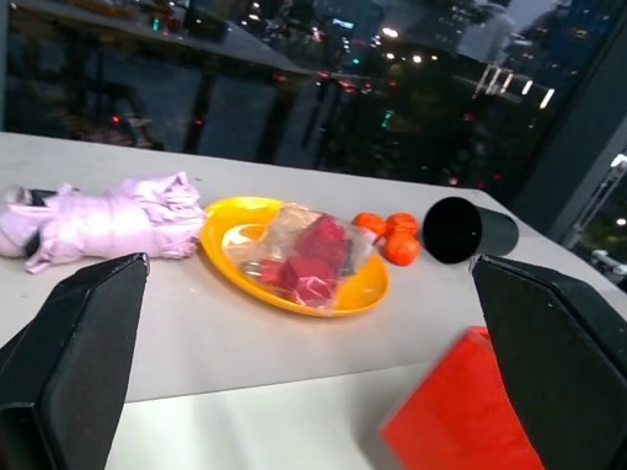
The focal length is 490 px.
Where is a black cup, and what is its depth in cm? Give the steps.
Position in the image: (461, 230)
Edge pixels: (423, 230), (518, 230)
Size in the image = 518 - 423 = 95 px
True size ≈ 11.1 cm
Distance = focal length · true size / size in the image = 490 · 11.1 / 95 = 57.3 cm
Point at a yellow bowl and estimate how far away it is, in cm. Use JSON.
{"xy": [237, 218], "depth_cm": 50.3}
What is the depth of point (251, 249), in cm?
46.3
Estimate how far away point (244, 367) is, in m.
0.34
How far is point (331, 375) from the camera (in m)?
0.37
